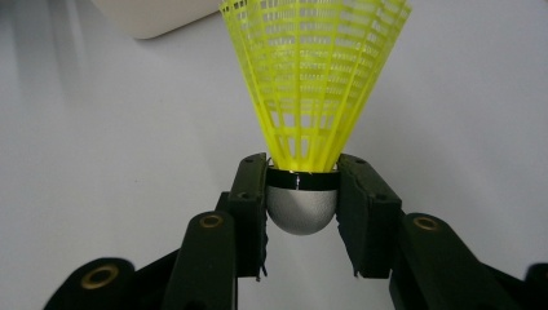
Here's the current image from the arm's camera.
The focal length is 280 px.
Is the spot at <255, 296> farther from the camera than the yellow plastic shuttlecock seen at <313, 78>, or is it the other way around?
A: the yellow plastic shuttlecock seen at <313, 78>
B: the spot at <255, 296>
B

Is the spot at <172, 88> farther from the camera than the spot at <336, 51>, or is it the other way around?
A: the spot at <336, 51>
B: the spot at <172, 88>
B

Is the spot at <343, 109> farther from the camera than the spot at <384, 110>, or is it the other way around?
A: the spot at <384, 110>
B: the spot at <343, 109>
A

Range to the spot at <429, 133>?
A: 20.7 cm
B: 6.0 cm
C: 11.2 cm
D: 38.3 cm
A

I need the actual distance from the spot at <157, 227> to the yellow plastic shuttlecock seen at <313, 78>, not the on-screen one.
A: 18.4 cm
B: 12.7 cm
A

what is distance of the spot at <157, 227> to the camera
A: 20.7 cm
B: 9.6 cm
A

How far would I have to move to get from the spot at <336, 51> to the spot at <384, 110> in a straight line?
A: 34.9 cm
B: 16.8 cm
B

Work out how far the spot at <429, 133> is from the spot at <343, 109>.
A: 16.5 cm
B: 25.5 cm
A

